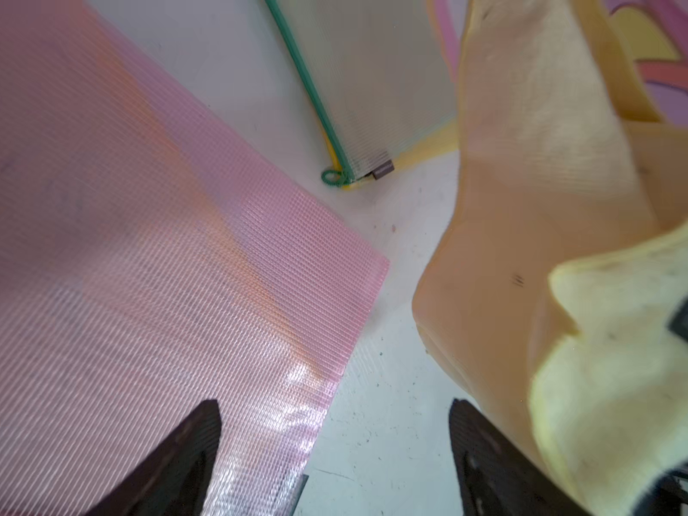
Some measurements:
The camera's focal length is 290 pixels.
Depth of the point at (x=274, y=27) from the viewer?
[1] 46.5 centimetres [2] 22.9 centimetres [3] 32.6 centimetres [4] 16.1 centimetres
2
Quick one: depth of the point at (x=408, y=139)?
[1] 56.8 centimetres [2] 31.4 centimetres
2
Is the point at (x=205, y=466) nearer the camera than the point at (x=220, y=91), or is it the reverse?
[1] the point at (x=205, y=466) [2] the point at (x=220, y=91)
1
